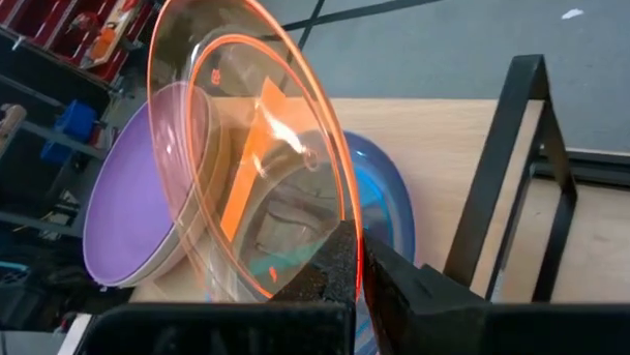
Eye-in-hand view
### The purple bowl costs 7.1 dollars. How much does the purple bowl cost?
7.1 dollars

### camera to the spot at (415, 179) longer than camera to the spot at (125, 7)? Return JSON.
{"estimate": false}

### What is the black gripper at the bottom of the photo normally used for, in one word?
Grasping

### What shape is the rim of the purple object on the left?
Round

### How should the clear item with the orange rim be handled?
Grip it gently by the rim so the thin, see-through wall doesn't bend or crack.

